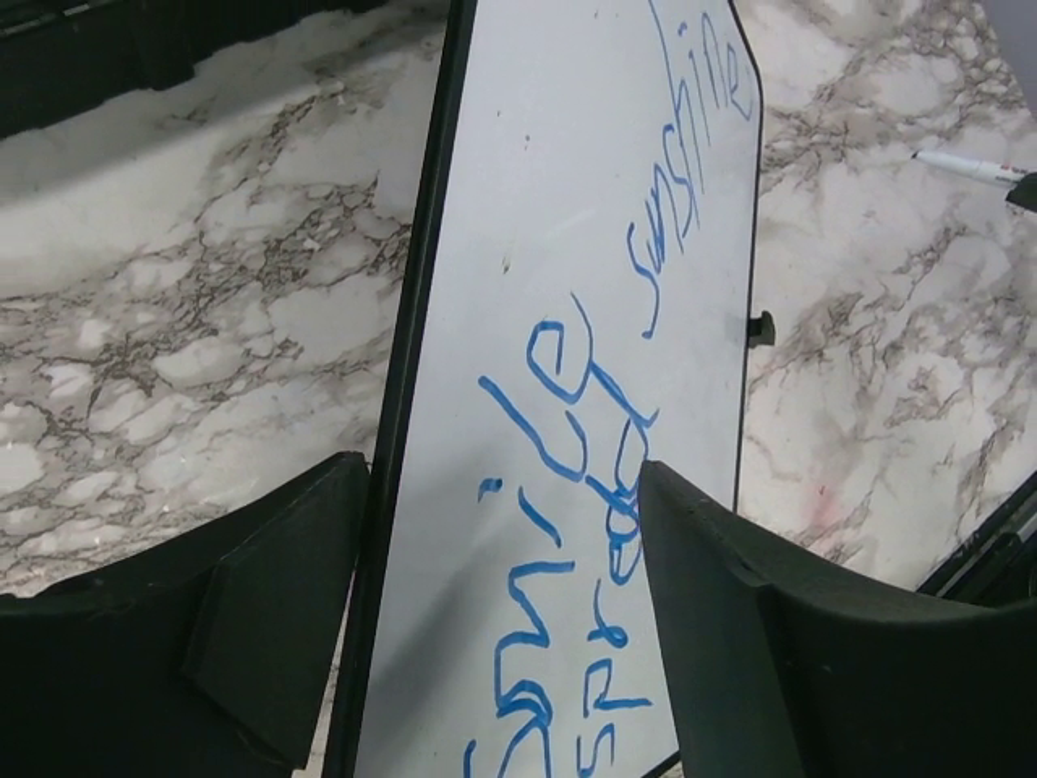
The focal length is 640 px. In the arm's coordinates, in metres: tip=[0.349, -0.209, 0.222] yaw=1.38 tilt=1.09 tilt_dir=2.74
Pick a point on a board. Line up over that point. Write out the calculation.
Board: at (571, 344)
Where the gripper would land: (472, 480)
Error right in the picture ≈ 0.043 m
Error up in the picture ≈ 0.047 m
Picture right, in the arm's axes = (cos(yaw), sin(yaw)) = (cos(1.38), sin(1.38)) = (0.190, 0.982)
Picture up, in the arm's axes = (-sin(yaw), cos(yaw)) = (-0.982, 0.190)
Move = error right × picture right + error up × picture up = 0.043 × (0.190, 0.982) + 0.047 × (-0.982, 0.190) = (-0.038, 0.051) m
Goal = tip + move = (0.349, -0.209) + (-0.038, 0.051) = (0.311, -0.158) m
Length of the move = √((-0.038)² + 0.051²) = 0.064 m
Lined up before the move (within 0.02 m)? 0.064 ≥ 0.02, so no
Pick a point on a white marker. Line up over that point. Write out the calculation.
White marker: at (992, 174)
Where the gripper would land: (472, 480)
Error right in the picture ≈ 0.282 m
Error up in the picture ≈ 0.158 m
Picture right, in the arm's axes = (cos(yaw), sin(yaw)) = (cos(1.38), sin(1.38)) = (0.190, 0.982)
Picture up, in the arm's axes = (-sin(yaw), cos(yaw)) = (-0.982, 0.190)
Move = error right × picture right + error up × picture up = 0.282 × (0.190, 0.982) + 0.158 × (-0.982, 0.190) = (-0.102, 0.307) m
Goal = tip + move = (0.349, -0.209) + (-0.102, 0.307) = (0.247, 0.098) m
Length of the move = √((-0.102)² + 0.307²) = 0.324 m
Lined up before the move (within 0.02 m)? 0.324 ≥ 0.02, so no
